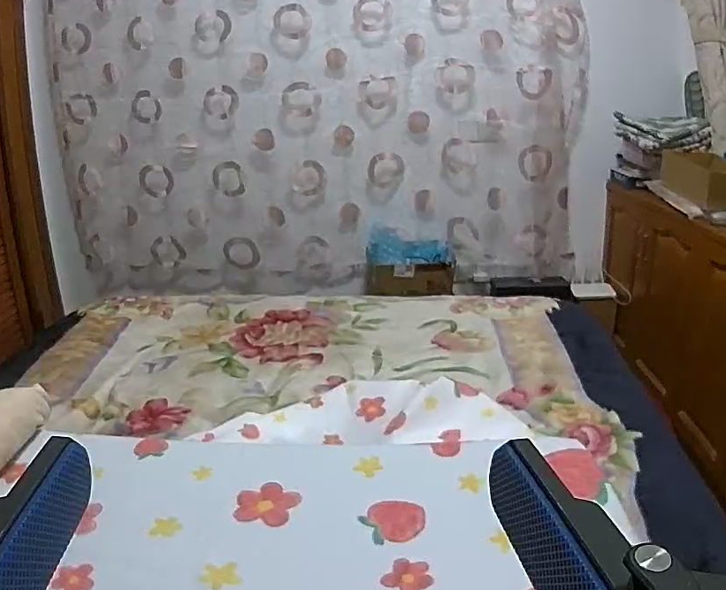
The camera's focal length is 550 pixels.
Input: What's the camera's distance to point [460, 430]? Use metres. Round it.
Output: Maybe 0.77 metres.
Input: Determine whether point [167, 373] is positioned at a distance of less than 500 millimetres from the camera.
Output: no
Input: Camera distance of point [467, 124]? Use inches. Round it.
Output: I'd estimate 77 inches.
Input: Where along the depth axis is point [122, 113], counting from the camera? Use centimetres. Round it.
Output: Close to 191 centimetres.
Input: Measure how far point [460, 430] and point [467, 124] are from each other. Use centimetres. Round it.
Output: ~145 centimetres
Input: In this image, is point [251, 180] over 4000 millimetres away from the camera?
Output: no
